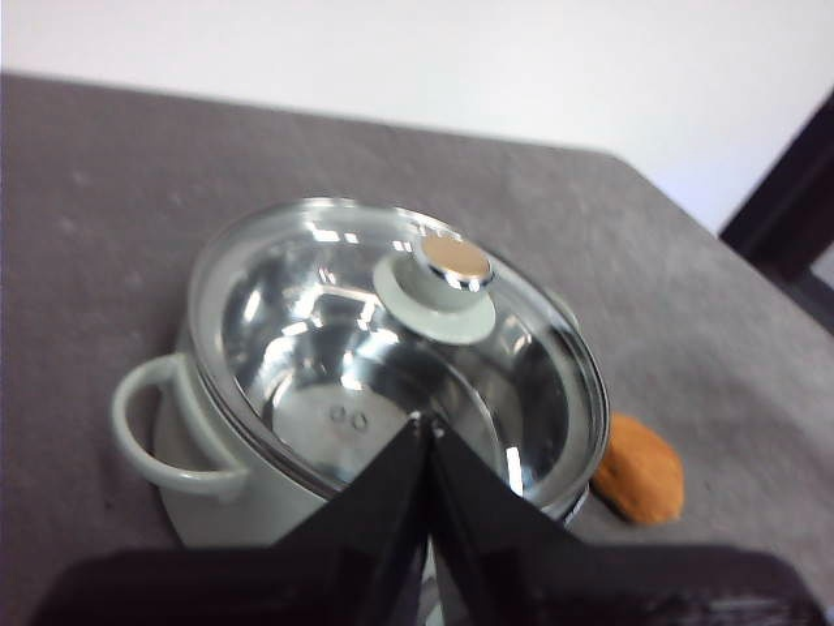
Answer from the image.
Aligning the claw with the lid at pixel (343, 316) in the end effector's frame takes 5.7 centimetres left and 7.0 centimetres down.
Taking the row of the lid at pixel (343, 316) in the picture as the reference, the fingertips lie below it.
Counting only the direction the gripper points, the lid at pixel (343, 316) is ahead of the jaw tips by 26.1 centimetres.
